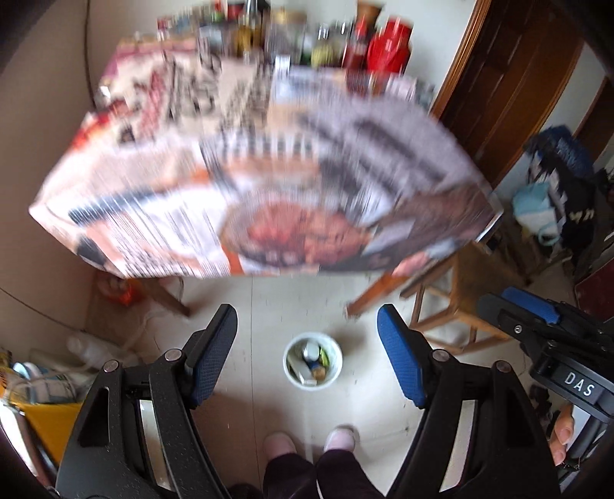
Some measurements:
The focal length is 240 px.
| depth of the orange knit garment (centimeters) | No orange knit garment visible |
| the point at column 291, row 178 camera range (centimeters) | 24.4 |
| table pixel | column 269, row 180 |
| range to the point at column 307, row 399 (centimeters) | 72.6 |
